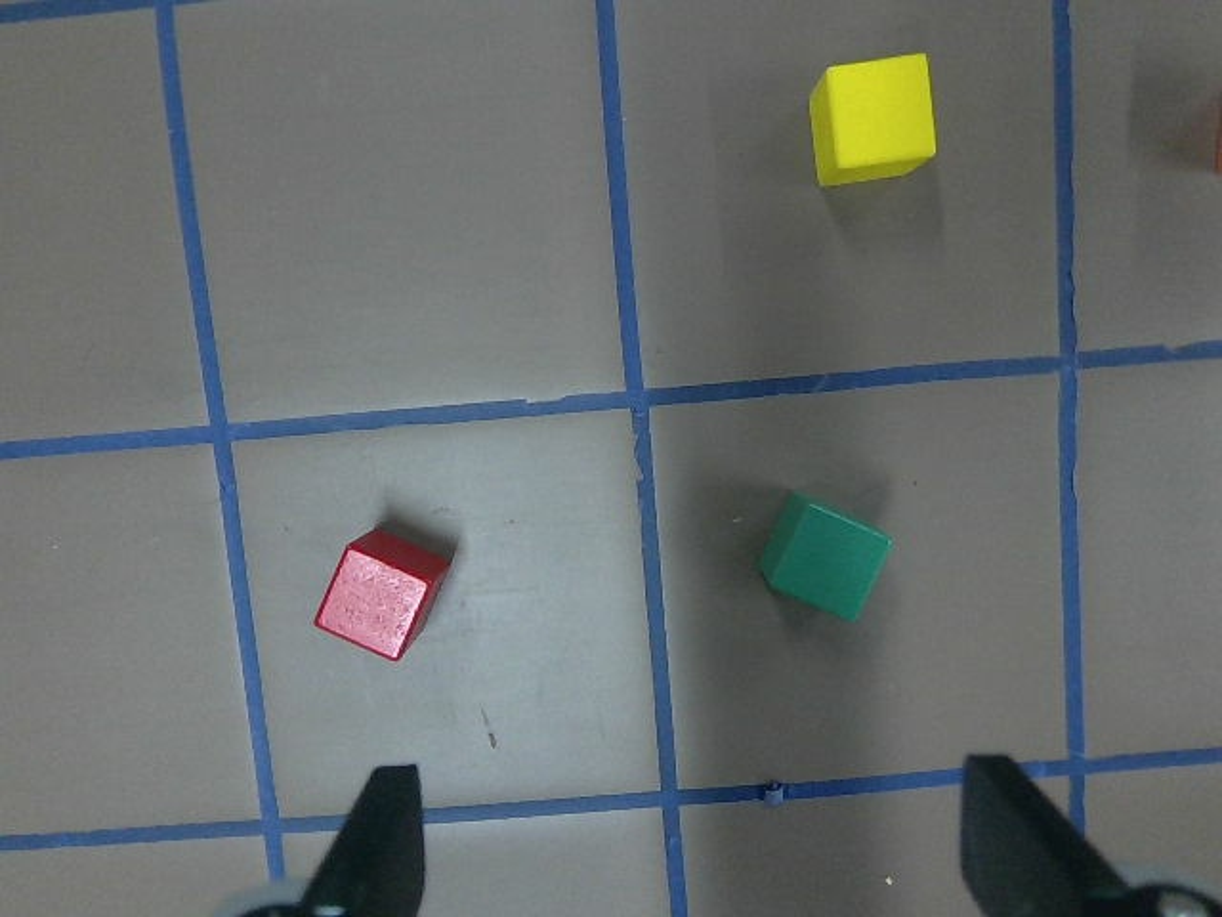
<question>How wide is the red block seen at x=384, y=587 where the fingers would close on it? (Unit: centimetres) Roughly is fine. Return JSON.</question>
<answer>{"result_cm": 5}</answer>
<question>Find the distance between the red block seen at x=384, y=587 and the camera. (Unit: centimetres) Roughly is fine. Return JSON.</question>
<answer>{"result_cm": 46}</answer>
